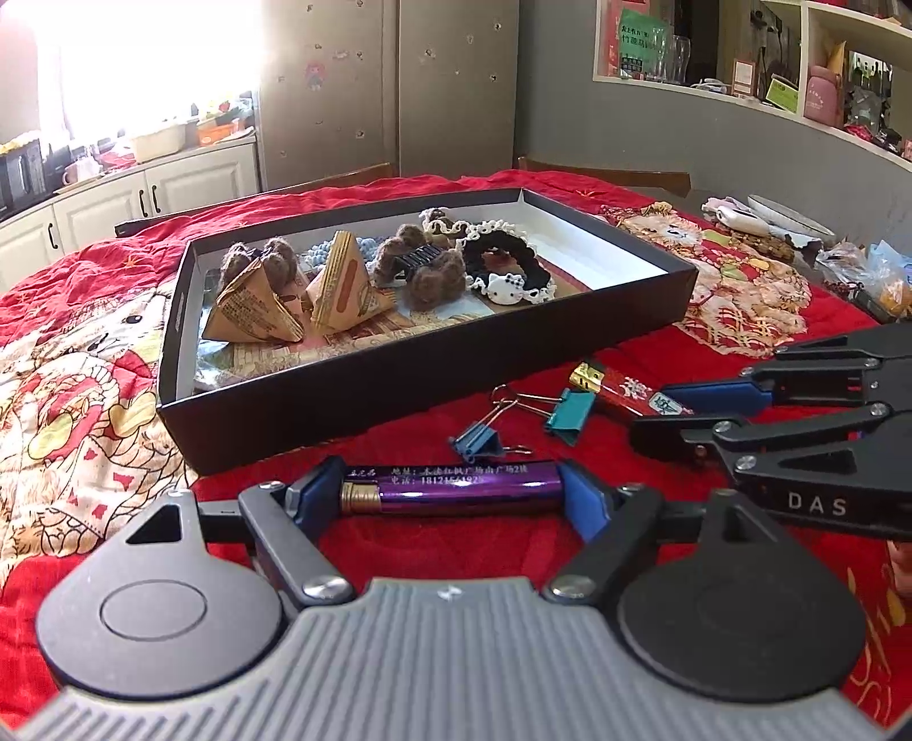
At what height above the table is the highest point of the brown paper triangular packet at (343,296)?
It reaches 5.0 cm.

